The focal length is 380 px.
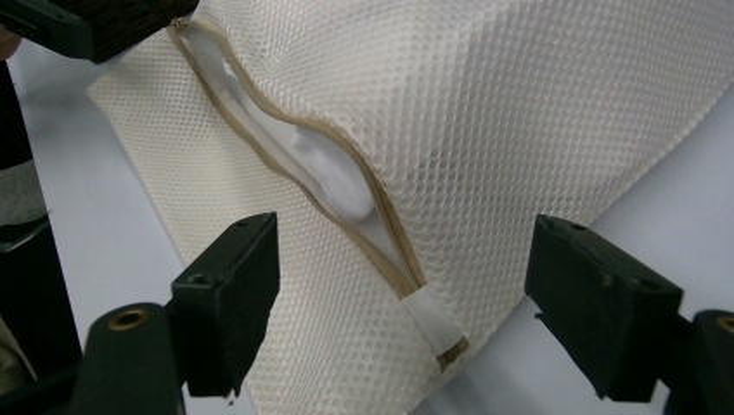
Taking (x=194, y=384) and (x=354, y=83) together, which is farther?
(x=354, y=83)

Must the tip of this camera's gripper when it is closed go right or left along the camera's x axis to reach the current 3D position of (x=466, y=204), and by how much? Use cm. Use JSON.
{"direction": "right", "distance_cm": 2.8}

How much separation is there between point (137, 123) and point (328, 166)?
0.178 m

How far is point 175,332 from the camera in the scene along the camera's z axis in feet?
0.215

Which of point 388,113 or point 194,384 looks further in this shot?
point 388,113

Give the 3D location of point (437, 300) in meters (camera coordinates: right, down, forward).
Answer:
(0.026, 0.034, 0.138)

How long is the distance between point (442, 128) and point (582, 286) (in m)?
0.071

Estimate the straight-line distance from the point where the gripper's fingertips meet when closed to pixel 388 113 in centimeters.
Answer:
4.1

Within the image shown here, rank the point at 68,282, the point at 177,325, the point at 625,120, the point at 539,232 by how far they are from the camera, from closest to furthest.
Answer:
the point at 177,325, the point at 539,232, the point at 625,120, the point at 68,282

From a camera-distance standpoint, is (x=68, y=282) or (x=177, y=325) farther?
(x=68, y=282)

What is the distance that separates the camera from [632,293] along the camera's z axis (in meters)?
0.064

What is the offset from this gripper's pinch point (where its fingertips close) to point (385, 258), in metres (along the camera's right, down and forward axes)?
(-0.001, 0.015, 0.042)

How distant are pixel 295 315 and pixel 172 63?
0.206 metres

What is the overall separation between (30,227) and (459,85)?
1.466 m

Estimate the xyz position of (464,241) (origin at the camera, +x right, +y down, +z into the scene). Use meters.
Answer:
(0.036, 0.013, 0.139)

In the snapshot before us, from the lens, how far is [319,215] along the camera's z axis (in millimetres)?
190

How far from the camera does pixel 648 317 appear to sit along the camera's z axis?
0.211ft

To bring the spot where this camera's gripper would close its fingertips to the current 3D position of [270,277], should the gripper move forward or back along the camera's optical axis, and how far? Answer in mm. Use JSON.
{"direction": "back", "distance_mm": 19}

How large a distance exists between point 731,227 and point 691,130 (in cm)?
4.6

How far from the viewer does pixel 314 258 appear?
6.98 inches

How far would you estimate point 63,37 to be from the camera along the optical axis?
0.203 metres

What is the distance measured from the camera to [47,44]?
20.7 cm

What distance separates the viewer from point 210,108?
0.267m

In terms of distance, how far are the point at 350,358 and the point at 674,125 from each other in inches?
6.82

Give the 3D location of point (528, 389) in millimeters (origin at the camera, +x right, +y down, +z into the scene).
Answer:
(63, 71, 145)

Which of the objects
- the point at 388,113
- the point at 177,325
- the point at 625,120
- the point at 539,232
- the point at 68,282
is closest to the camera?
the point at 177,325

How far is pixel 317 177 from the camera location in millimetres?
176
